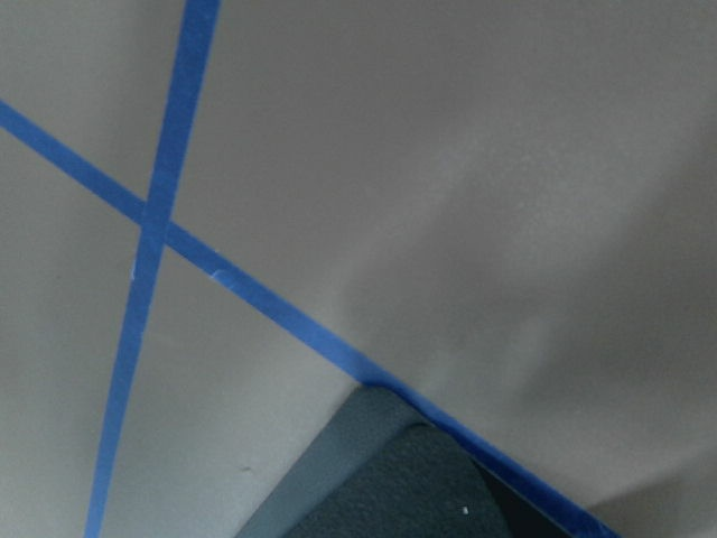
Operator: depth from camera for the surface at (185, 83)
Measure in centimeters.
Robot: Estimated at 14.2 centimeters.
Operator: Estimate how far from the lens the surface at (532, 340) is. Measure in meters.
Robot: The surface at (532, 340) sits about 0.128 meters away.
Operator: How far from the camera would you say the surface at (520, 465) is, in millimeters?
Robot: About 145 millimeters from the camera.
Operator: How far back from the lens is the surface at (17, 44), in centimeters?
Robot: Around 16.3 centimeters.
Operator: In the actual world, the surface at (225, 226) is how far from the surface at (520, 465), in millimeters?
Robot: It comes to 110 millimeters.
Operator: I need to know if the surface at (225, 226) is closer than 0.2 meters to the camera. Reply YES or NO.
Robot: YES
